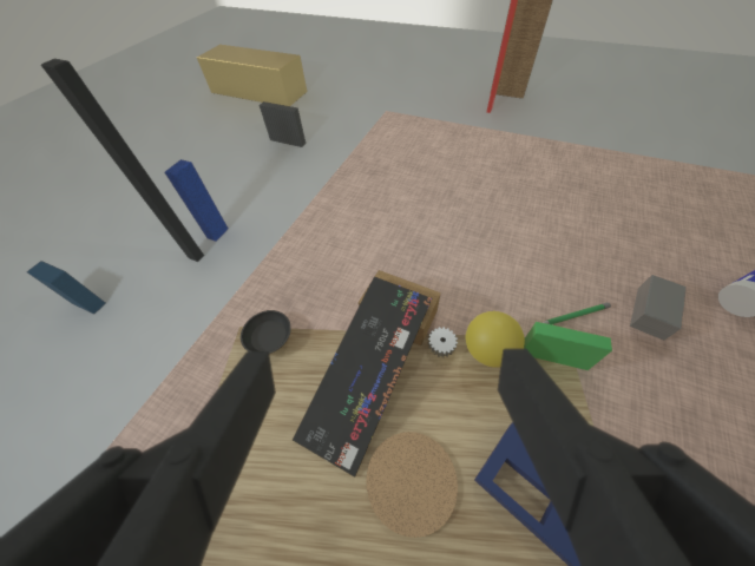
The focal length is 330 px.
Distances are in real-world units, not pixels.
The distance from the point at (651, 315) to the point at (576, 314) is 0.080 m.
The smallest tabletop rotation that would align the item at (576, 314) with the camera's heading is 77°.
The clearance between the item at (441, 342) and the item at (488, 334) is 0.012 m.
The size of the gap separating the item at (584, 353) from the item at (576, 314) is 0.031 m.
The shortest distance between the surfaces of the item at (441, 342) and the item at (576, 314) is 0.115 m.
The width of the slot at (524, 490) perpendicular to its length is 0.028 m.
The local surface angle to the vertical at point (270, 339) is 90°.
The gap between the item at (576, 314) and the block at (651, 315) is 0.027 m.
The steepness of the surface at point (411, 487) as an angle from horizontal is 0°.
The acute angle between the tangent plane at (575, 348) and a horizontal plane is 89°.
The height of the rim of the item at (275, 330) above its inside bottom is 0.012 m.
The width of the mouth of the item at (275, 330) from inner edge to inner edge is 0.062 m.
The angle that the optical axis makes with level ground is 53°.
